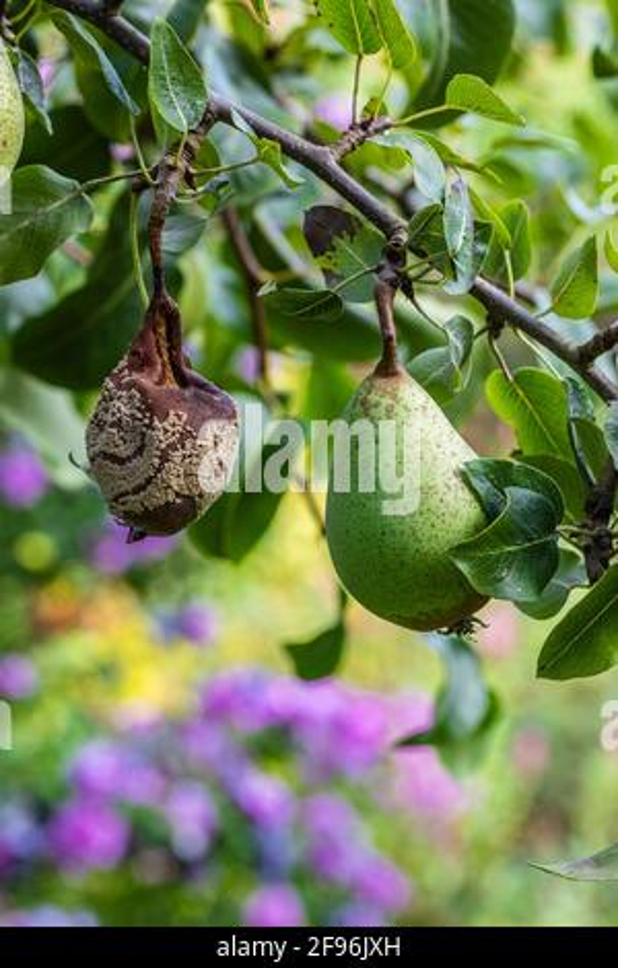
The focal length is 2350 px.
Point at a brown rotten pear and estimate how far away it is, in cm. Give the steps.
Location: (161, 433)
Edges: (161, 295), (161, 534)
Span in the image = 534 - 295 = 239 px
Physical span ≈ 8.0 cm
Distance from the camera = focal length * physical span / span in the image = 2350 * 8.0 / 239 = 78.7 cm
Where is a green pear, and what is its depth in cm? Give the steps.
Location: (423, 528)
Edges: (398, 369), (415, 629)
Span in the image = sqrt((415 - 398)^2 + (629 - 369)^2) = 261 px
Physical span ≈ 9.1 cm
Distance from the camera = focal length * physical span / span in the image = 2350 * 9.1 / 261 = 81.9 cm
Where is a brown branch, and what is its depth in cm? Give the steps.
Location: (169, 188)
Edges: (155, 293), (207, 112)
Span in the image = sqrt((207 - 155)^2 + (293 - 112)^2) = 188 px
Physical span ≈ 6.3 cm
Distance from the camera = focal length * physical span / span in the image = 2350 * 6.3 / 188 = 78.8 cm
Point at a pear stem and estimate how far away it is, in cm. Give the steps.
Location: (386, 328)
Edges: (382, 279), (390, 375)
Span in the image = sqrt((390 - 382)^2 + (375 - 279)^2) = 96 px
Physical span ≈ 3.4 cm
Distance from the camera = focal length * physical span / span in the image = 2350 * 3.4 / 96 = 83.2 cm
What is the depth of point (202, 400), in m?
0.793
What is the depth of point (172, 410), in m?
0.781
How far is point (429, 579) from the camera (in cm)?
81.9
